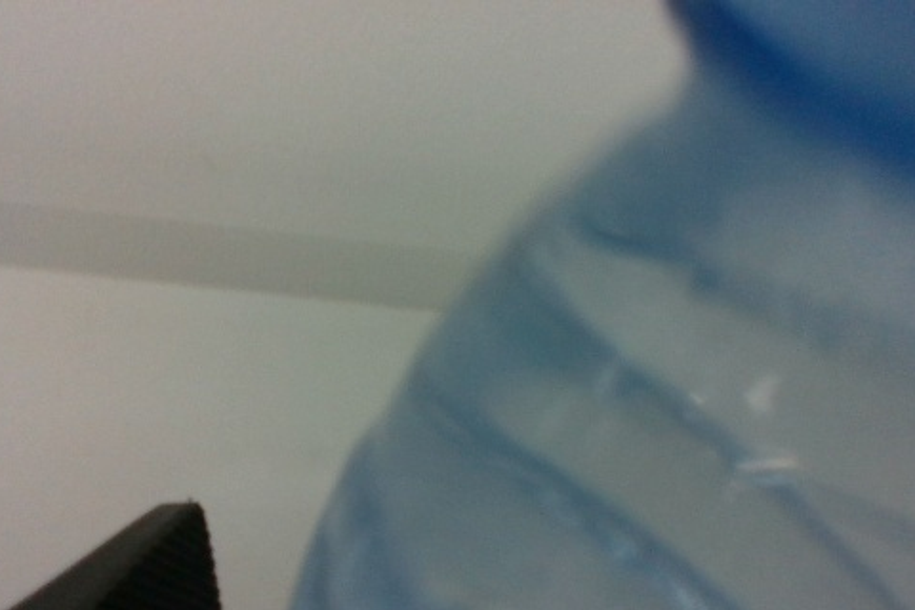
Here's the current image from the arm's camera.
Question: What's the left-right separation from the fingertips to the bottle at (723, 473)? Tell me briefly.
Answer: Around 60 mm to the right.

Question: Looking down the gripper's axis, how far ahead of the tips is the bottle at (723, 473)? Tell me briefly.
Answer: Around 117 mm to go.

